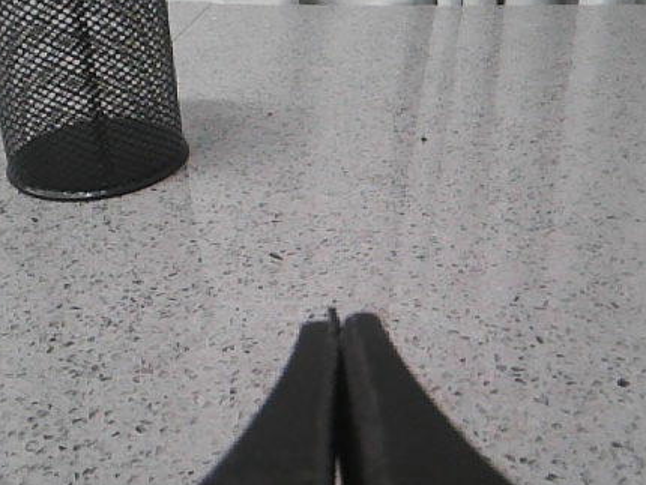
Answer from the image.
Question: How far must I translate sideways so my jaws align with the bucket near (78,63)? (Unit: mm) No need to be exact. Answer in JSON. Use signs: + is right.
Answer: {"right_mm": -104}

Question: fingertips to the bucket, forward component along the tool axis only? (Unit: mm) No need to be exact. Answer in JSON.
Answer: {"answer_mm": 198}

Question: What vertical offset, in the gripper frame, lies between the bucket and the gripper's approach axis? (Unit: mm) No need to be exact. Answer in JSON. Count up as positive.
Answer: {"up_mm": 8}

